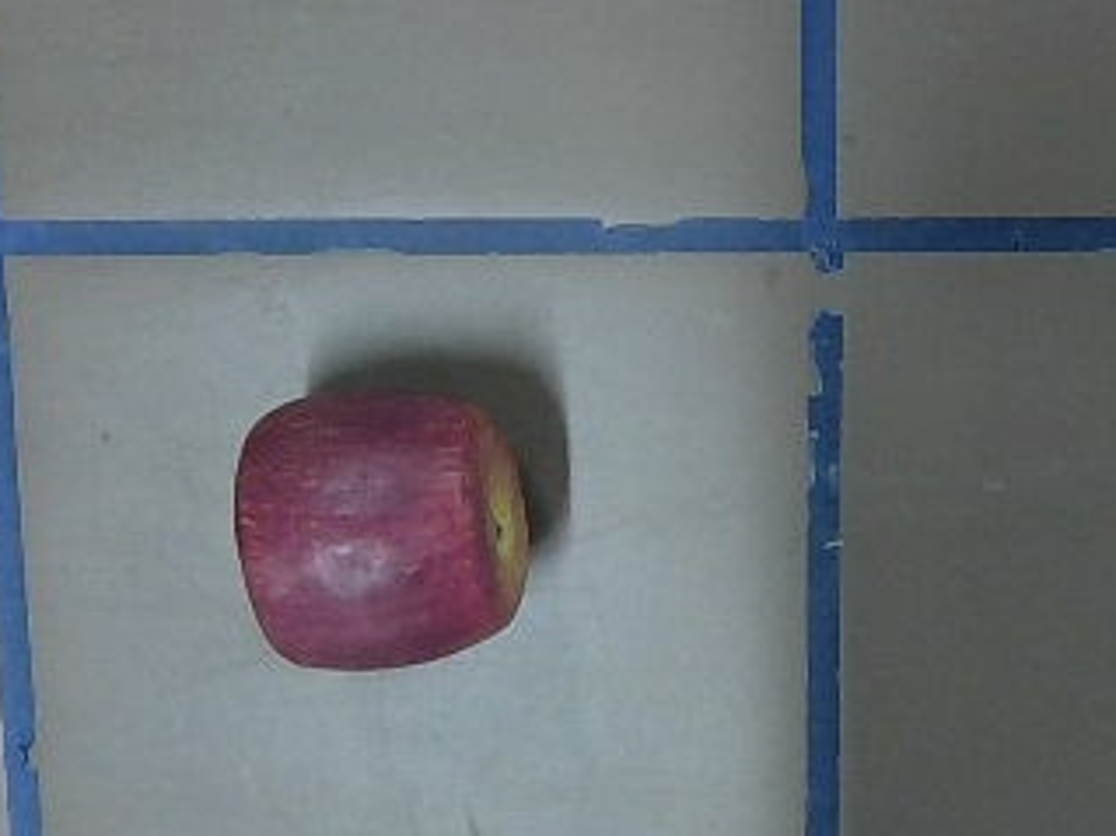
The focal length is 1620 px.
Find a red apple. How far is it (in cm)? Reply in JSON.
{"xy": [383, 529], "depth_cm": 40.9}
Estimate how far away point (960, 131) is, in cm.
45.7
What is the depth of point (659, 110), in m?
0.457
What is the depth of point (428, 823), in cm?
49.3
